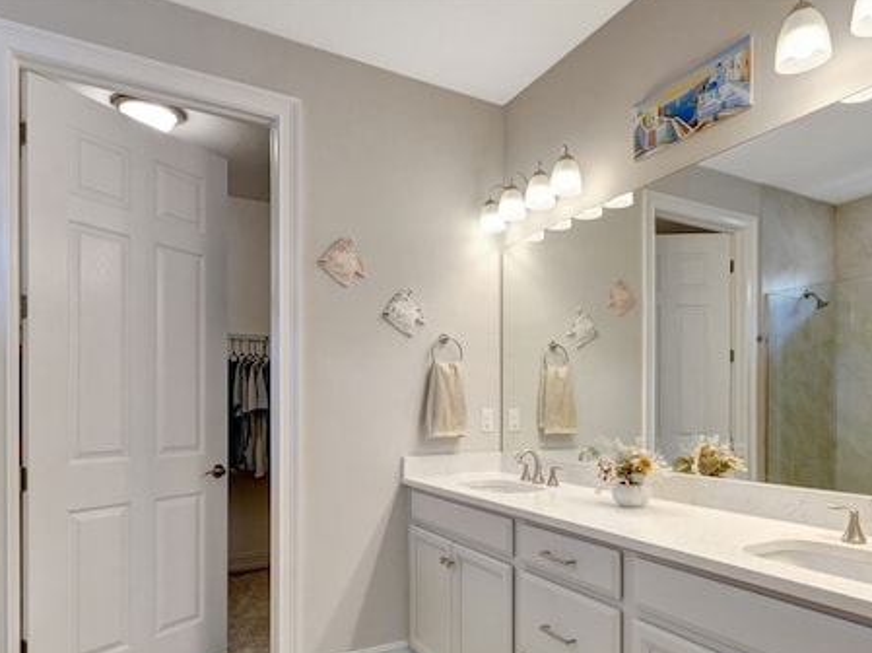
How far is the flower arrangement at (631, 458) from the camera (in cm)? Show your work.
Opposite edges: (589, 458), (666, 463)
Physical size ≈ 26.0 cm
Size in the image = √((666 - 589)² + (463 - 458)²) = 77 px
Focal length ≈ 590 px
Distance from the camera = focal length × physical size / size in the image = 590 × 26.0 / 77 = 199.2 cm
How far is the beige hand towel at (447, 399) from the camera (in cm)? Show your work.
Opposite edges: (445, 361), (444, 438)
Physical size ≈ 35.9 cm
Size in the image = √((445 - 444)² + (438 - 361)²) = 77 px
Distance from the camera = focal length × physical size / size in the image = 590 × 35.9 / 77 = 275.1 cm
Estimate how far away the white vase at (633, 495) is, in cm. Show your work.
Opposite edges: (612, 495), (650, 495)
Physical size ≈ 12.7 cm
Size in the image = 650 - 612 = 38 px
Distance from the camera = focal length × physical size / size in the image = 590 × 12.7 / 38 = 197.2 cm
